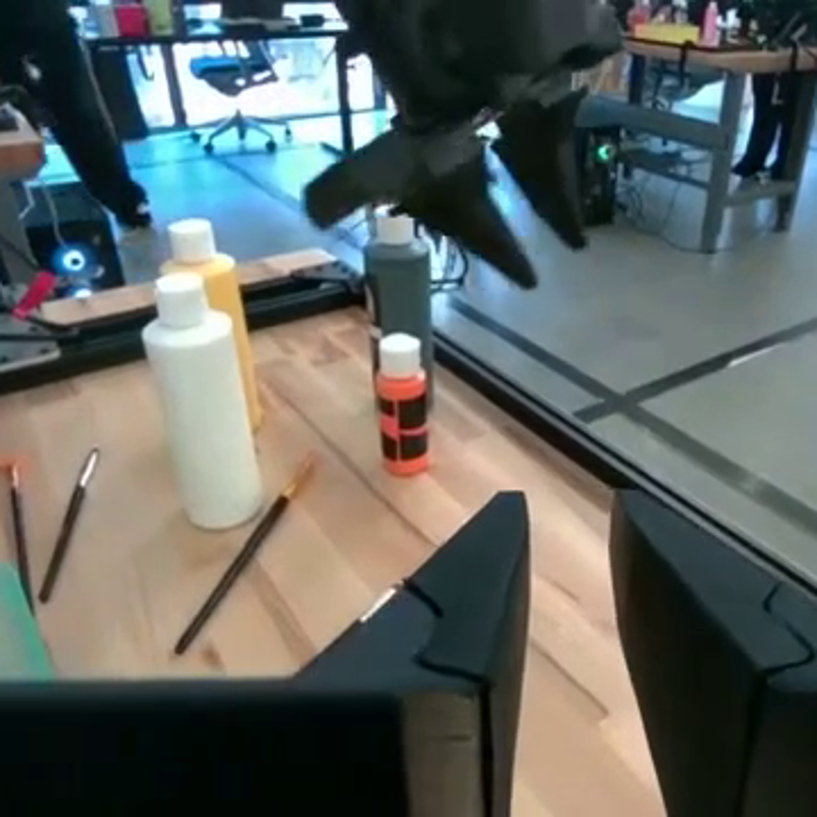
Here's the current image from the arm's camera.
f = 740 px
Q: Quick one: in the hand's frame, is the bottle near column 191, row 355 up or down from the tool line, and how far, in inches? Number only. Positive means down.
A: 2.6
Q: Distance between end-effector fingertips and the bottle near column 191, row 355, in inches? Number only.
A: 14.3
